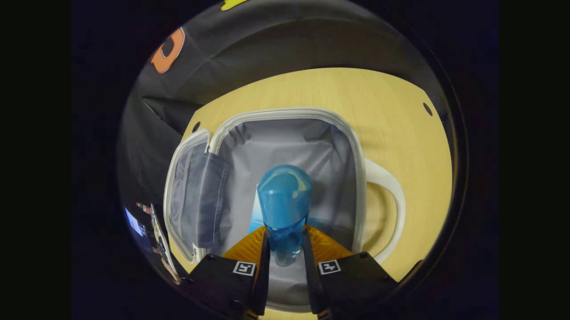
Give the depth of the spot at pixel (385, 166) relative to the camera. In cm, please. It's roughly 21.4cm from the lens.
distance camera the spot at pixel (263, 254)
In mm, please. 87mm from the camera.
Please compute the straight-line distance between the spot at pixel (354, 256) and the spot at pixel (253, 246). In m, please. I'd say 0.074m.
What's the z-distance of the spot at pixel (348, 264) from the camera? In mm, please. Around 65mm.
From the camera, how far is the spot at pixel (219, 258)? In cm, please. Estimated at 7.2cm.
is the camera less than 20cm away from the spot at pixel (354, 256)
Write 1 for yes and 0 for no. 1
